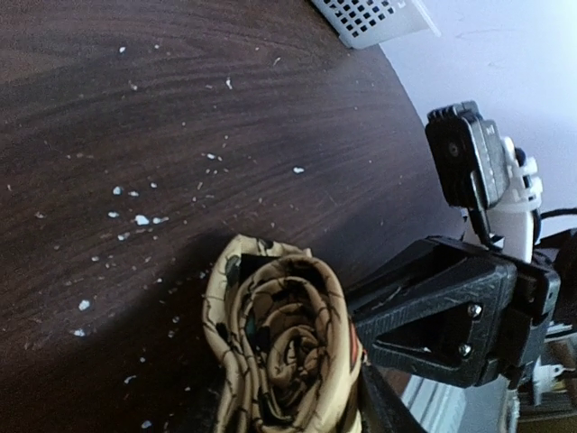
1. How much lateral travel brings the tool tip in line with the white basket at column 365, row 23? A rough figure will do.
Right 7 centimeters.
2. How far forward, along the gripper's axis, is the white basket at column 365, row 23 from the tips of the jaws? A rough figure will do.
~29 centimeters.
